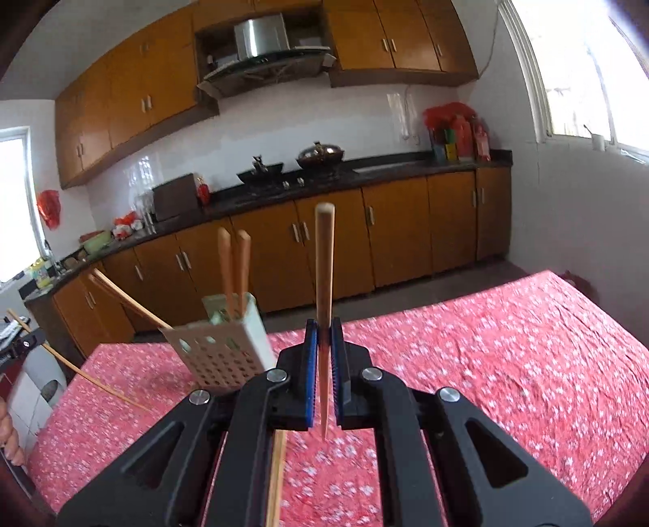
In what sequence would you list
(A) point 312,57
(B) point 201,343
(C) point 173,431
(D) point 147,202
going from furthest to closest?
(D) point 147,202
(A) point 312,57
(B) point 201,343
(C) point 173,431

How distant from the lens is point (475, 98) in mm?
1459

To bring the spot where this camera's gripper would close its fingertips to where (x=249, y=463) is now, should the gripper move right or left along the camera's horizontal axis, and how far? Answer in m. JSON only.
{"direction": "left", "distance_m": 0.018}

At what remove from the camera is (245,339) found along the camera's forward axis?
0.284 meters

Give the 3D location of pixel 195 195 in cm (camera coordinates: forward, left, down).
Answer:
(175.9, 102.5, -54.2)

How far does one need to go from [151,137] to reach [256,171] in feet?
3.512

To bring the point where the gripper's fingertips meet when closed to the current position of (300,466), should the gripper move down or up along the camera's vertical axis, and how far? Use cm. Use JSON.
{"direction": "down", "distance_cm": 19.9}

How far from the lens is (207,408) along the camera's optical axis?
59mm

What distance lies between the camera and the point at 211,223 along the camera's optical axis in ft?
4.448

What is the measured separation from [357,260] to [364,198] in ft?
1.249

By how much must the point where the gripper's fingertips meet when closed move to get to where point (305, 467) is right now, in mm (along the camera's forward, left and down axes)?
(89, 22, 198)

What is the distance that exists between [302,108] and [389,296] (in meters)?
1.532

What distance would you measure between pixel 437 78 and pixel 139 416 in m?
2.411

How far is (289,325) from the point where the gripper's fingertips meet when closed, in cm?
149.5

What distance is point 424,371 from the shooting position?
12.70 inches

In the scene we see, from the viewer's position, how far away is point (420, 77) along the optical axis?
142.1 centimetres

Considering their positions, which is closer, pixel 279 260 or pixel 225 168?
pixel 279 260

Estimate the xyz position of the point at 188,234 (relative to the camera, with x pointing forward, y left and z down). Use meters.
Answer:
(1.361, 0.828, -0.180)

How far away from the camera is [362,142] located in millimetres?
1798

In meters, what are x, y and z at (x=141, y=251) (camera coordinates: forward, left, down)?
(1.363, 1.228, -0.084)

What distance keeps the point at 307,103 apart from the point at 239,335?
1.899 meters

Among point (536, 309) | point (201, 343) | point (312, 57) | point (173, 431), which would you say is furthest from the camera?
point (312, 57)

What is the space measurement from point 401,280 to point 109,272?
7.153 feet

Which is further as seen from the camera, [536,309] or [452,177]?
[452,177]

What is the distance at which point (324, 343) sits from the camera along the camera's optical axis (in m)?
0.117

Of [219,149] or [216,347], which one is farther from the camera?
[219,149]

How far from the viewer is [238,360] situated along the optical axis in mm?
307
